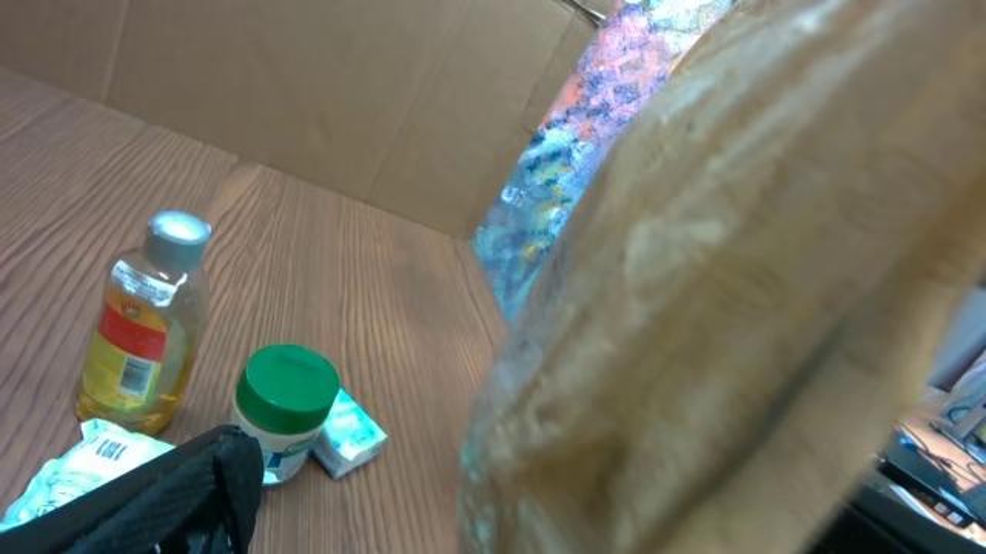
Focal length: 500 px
How deep is the small white label seen at (x=145, y=287) relative to the fingertips, in the gripper's pointing direction? [metres]
Answer: roughly 0.185 m
Where does the small white label seen at (x=145, y=287) sit, left or right, with respect to the gripper?
Answer: left
